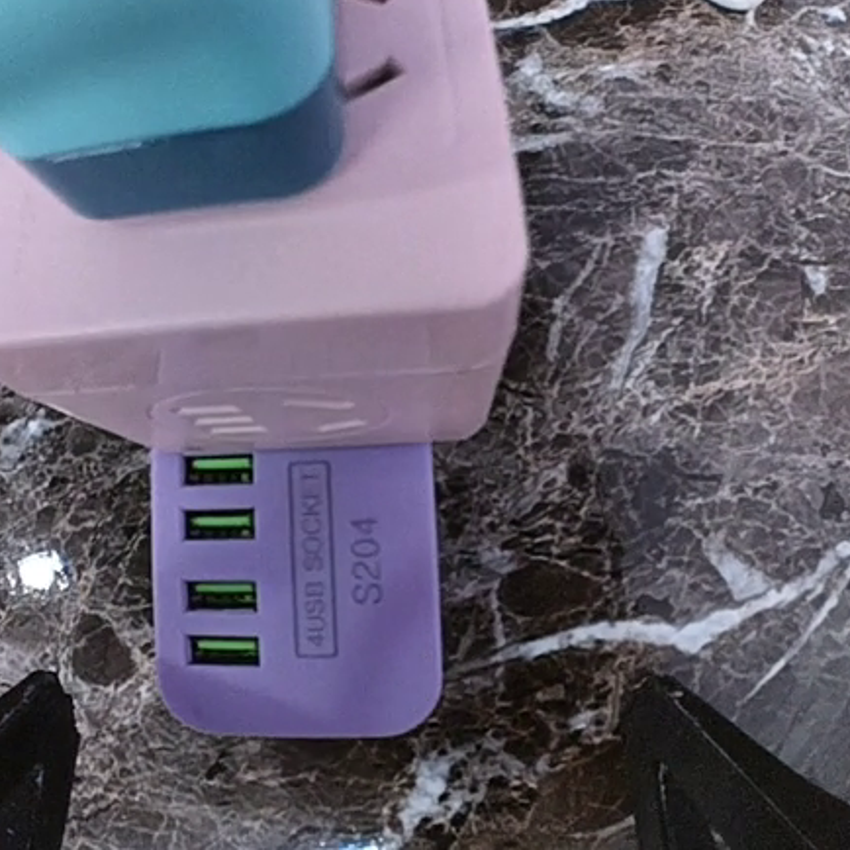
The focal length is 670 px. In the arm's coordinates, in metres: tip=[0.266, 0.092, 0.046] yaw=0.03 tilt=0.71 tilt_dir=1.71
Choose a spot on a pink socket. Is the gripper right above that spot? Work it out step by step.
Pink socket: at (253, 283)
Spot straight below the gripper: (358, 712)
Offset right in the picture ≈ -0.004 m
Offset up in the picture ≈ 0.047 m
Picture right, in the arm's axes = (cos(yaw), sin(yaw)) = (cos(0.03), sin(0.03)) = (1.000, 0.030)
Picture up, in the arm's axes = (-sin(yaw), cos(yaw)) = (-0.030, 1.000)
Move = offset right · picture right + offset up · picture up = -0.004 · (1.000, 0.030) + 0.047 · (-0.030, 1.000) = (-0.005, 0.047) m
New position = tip + move = (0.266, 0.092) + (-0.005, 0.047) = (0.261, 0.139) m
Distance to move = √((-0.005)² + 0.047²) = 0.047 m
Lined up (within 0.02 m)? 0.047 ≥ 0.02, so no
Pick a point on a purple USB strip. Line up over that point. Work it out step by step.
Purple USB strip: at (302, 598)
Spot straight below the gripper: (358, 712)
Offset right in the picture ≈ -0.009 m
Offset up in the picture ≈ 0.019 m
Picture right, in the arm's axes = (cos(yaw), sin(yaw)) = (cos(0.03), sin(0.03)) = (1.000, 0.030)
Picture up, in the arm's axes = (-sin(yaw), cos(yaw)) = (-0.030, 1.000)
Move = offset right · picture right + offset up · picture up = -0.009 · (1.000, 0.030) + 0.019 · (-0.030, 1.000) = (-0.010, 0.019) m
New position = tip + move = (0.266, 0.092) + (-0.010, 0.019) = (0.256, 0.111) m
Distance to move = √((-0.010)² + 0.019²) = 0.021 m
Already lined up (within 0.02 m)? 0.021 ≥ 0.02, so no
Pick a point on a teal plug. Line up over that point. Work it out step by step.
Teal plug: at (114, 47)
Spot straight below the gripper: (358, 712)
Offset right in the picture ≈ -0.008 m
Offset up in the picture ≈ 0.056 m
Picture right, in the arm's axes = (cos(yaw), sin(yaw)) = (cos(0.03), sin(0.03)) = (1.000, 0.030)
Picture up, in the arm's axes = (-sin(yaw), cos(yaw)) = (-0.030, 1.000)
Move = offset right · picture right + offset up · picture up = -0.008 · (1.000, 0.030) + 0.056 · (-0.030, 1.000) = (-0.010, 0.056) m
New position = tip + move = (0.266, 0.092) + (-0.010, 0.056) = (0.256, 0.148) m
Distance to move = √((-0.010)² + 0.056²) = 0.057 m
Already lined up (within 0.02 m)? 0.057 ≥ 0.02, so no
